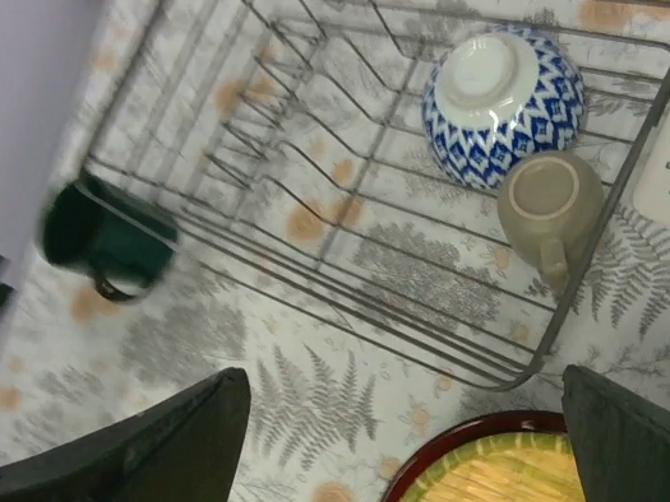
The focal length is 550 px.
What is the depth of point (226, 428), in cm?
13.1
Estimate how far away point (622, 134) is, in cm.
38.5
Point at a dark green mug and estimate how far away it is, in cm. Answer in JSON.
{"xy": [104, 240], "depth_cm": 46.6}
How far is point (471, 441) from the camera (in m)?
0.309
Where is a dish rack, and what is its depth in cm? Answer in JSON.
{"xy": [372, 252], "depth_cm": 44.8}
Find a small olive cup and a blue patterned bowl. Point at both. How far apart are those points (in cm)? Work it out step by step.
Small olive cup: pixel (550, 201), depth ≈ 31.4 cm
Blue patterned bowl: pixel (503, 106), depth ≈ 34.4 cm
Gap across the image ≈ 6.9 cm
Depth gap = 34.4 − 31.4 = 3.0 cm
Total distance = √(gap across the image² + depth gap²) = √(6.9² + 3.0²) = 7.5 cm
